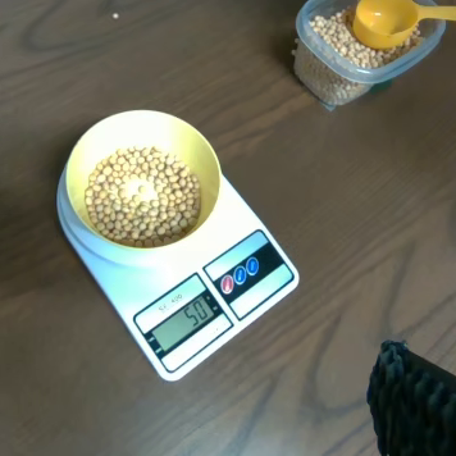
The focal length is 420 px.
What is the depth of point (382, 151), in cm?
46.0
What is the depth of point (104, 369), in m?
0.342
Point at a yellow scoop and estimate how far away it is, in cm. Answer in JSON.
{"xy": [388, 16], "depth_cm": 44.9}
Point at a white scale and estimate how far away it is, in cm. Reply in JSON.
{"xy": [186, 300], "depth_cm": 35.1}
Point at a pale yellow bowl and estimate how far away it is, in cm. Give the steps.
Location: (138, 128)
Edges: (91, 231), (193, 128)
Apparent span = √((193 - 91)² + (231 - 128)²) = 145 px
Actual span ≈ 11.8 cm
Depth = focal length × actual span / apparent span = 420 × 11.8 / 145 = 34.2 cm
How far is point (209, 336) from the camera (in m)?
0.346
